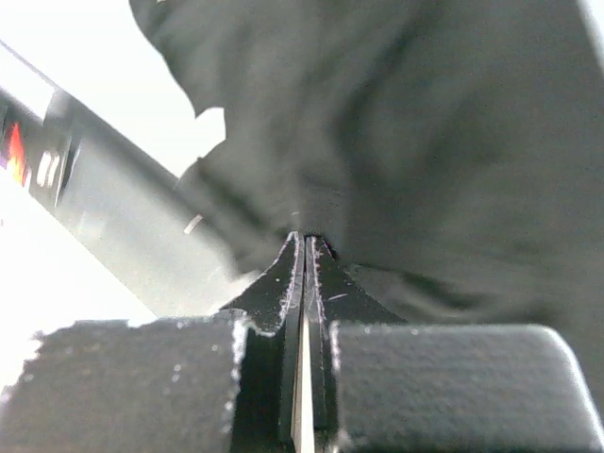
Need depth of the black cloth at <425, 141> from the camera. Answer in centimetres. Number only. 20.1
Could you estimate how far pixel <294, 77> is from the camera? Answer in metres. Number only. 0.223
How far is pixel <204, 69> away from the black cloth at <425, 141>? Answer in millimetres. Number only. 154
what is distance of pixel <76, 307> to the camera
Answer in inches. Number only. 14.3
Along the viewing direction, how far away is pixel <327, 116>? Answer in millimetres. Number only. 221
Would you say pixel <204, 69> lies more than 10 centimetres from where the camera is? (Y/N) Y
